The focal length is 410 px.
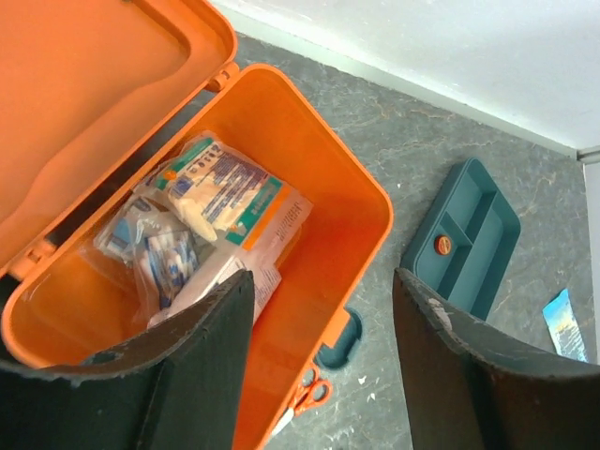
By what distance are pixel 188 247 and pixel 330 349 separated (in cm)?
13.3

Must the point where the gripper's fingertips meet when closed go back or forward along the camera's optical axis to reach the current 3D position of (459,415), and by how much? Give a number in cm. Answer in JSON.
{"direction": "back", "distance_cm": 7.7}

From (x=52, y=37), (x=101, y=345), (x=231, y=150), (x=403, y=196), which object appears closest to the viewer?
(x=52, y=37)

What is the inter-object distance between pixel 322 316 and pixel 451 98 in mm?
429

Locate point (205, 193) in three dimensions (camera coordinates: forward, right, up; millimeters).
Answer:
(327, -74, 25)

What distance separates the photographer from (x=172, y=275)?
30.1 cm

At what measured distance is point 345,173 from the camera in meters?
0.318

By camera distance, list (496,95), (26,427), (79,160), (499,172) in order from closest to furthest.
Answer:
(26,427) < (79,160) < (496,95) < (499,172)

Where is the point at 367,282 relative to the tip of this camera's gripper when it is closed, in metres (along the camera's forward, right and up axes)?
(0.307, 0.070, -0.046)

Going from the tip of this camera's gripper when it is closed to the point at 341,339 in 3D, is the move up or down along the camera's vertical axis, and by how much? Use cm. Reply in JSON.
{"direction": "down", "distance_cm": 6.5}

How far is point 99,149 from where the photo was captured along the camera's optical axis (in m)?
0.226

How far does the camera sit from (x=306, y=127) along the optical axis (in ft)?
0.984

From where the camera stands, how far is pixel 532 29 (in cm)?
42.4

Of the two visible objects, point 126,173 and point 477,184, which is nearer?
point 126,173

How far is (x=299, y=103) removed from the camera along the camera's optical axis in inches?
11.12

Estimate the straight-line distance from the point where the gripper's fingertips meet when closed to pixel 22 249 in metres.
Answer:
0.147

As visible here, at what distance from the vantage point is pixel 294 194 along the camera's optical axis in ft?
1.209

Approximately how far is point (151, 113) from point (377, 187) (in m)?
0.164

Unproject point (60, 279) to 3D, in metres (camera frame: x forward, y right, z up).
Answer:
(0.301, -0.171, -0.039)

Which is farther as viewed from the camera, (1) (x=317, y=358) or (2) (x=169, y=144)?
(1) (x=317, y=358)

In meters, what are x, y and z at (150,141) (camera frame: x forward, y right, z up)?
(0.239, -0.086, 0.048)

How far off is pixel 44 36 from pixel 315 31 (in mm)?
271

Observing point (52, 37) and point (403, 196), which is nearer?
point (52, 37)

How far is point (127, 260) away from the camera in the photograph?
309 mm

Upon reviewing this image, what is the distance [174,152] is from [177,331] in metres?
0.264

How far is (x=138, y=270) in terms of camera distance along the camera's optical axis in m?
0.299

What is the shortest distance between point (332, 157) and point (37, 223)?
0.192 m
